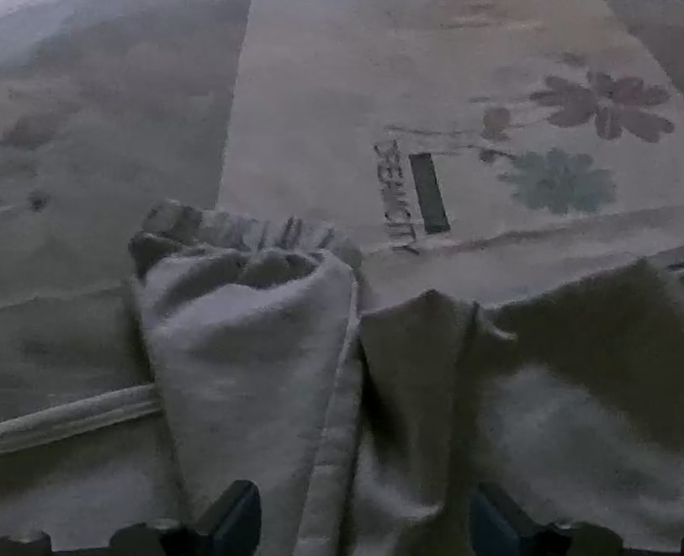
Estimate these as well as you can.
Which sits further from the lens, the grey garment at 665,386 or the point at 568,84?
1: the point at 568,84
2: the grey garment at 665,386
1
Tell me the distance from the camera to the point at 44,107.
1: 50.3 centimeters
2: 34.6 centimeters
1
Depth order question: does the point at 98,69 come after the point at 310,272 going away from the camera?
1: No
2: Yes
2
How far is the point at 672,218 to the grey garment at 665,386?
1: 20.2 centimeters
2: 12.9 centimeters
2
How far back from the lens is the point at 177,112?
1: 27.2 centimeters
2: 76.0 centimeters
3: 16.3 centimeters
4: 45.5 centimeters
4
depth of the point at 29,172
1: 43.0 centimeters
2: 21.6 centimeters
1
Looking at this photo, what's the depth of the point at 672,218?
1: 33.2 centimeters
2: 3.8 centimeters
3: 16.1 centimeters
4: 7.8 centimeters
1
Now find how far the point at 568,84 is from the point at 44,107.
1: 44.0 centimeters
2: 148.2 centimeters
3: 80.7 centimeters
1
